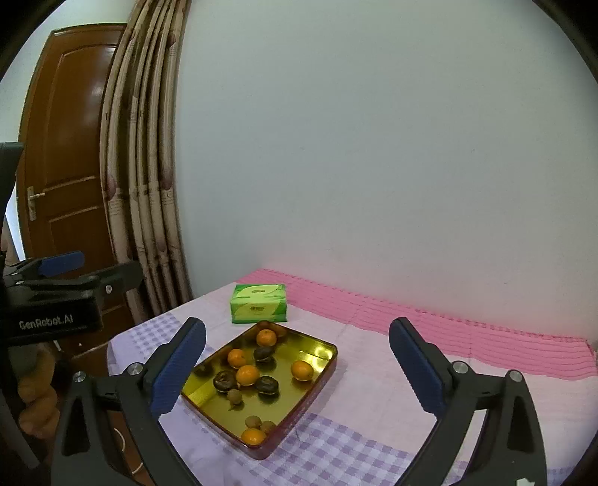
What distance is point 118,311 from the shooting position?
1065 millimetres

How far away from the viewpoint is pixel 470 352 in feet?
1.18

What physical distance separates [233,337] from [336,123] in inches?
23.09

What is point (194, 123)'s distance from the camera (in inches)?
34.71

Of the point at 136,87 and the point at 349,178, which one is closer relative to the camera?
the point at 349,178

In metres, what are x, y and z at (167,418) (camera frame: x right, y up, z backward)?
(-0.209, -0.262, -0.253)

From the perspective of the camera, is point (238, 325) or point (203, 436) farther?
point (238, 325)

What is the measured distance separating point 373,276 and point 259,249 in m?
0.43

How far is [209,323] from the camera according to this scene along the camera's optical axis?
517 millimetres

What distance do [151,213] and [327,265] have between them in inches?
38.37

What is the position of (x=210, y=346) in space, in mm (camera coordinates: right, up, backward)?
(-186, -196, -438)

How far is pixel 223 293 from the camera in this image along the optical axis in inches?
26.26

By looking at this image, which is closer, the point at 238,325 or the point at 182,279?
the point at 238,325

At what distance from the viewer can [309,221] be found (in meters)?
0.68

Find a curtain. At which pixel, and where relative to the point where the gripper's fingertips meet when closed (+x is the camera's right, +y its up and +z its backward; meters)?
[146, 187], offset (-0.801, 0.389, -0.858)

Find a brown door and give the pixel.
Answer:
(64, 168)

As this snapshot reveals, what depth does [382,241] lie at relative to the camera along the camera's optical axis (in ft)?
1.85

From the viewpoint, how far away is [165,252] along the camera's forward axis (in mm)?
1145

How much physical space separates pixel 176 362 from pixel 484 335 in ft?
2.01
